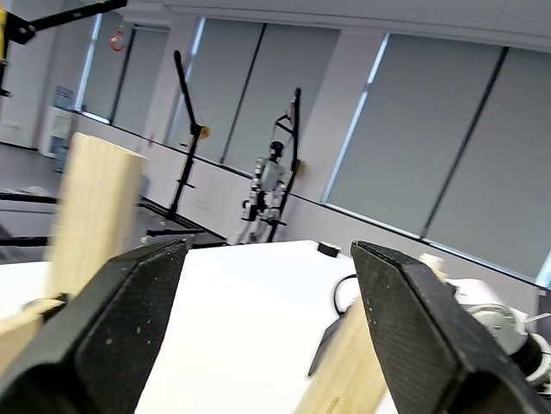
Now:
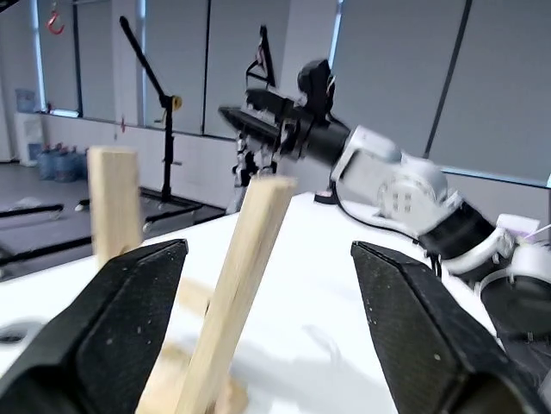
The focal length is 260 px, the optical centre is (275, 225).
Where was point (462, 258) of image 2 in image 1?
hidden
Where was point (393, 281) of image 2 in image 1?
on the gripper
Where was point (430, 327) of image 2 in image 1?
on the gripper
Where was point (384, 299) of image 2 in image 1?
on the gripper
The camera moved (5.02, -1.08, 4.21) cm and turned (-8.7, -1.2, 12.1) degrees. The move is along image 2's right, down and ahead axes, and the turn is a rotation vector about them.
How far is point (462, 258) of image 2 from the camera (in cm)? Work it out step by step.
In image 1: hidden, so can't triangulate
Estimated depth ≈ 26.3 cm
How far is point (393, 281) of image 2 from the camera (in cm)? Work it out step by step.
In image 1: it moves with the camera, so can't triangulate
Estimated depth ≈ 7.0 cm
